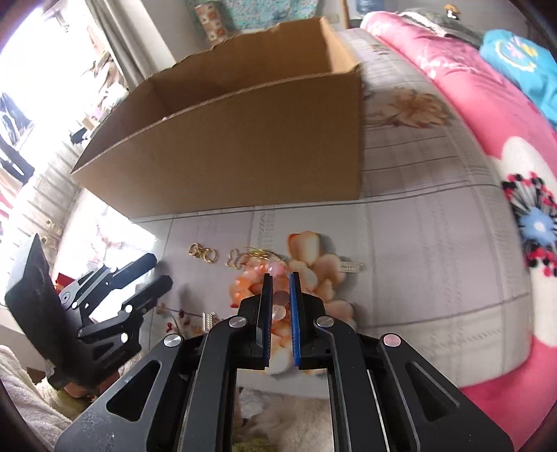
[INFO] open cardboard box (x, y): (244,146)
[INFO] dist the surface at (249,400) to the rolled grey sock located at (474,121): Rolled grey sock not found.
